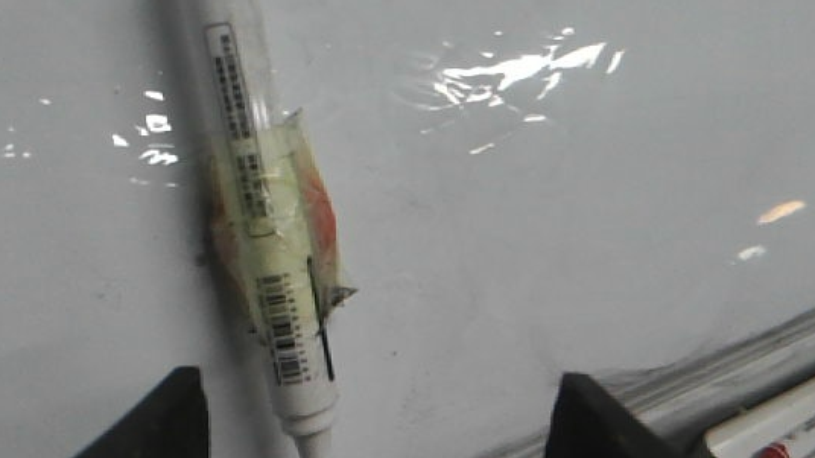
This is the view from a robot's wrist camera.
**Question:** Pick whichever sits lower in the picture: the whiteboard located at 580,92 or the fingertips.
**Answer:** the fingertips

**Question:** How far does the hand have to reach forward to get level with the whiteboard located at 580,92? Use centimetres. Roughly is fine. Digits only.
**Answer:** 13

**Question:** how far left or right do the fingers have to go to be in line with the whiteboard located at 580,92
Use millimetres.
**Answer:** 63 to the right

